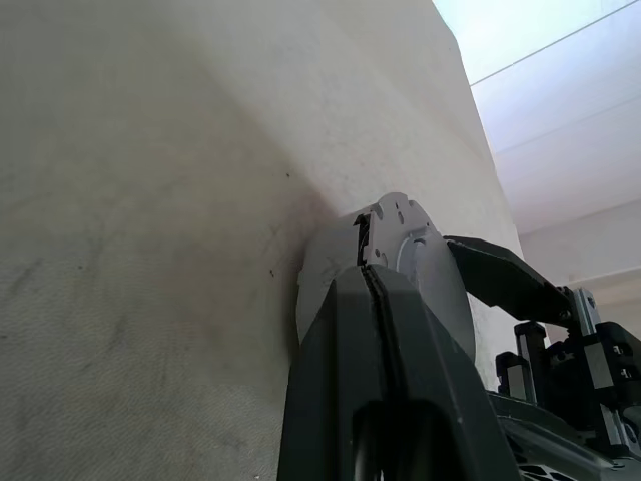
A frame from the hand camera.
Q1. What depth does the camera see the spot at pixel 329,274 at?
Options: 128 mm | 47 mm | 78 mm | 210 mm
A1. 128 mm

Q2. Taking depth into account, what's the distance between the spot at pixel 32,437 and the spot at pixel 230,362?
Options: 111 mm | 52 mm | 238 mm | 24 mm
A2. 52 mm

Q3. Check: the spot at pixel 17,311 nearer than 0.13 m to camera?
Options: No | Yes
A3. Yes

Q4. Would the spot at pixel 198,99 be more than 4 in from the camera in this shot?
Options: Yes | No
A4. Yes

